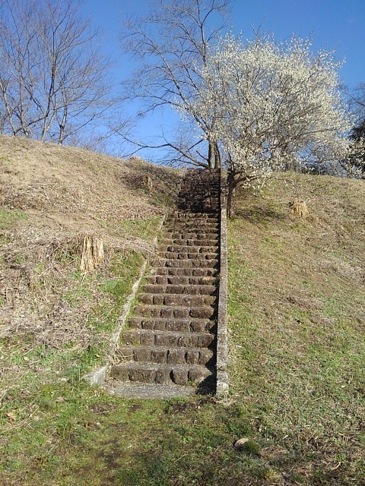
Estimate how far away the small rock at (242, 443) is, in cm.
441.4
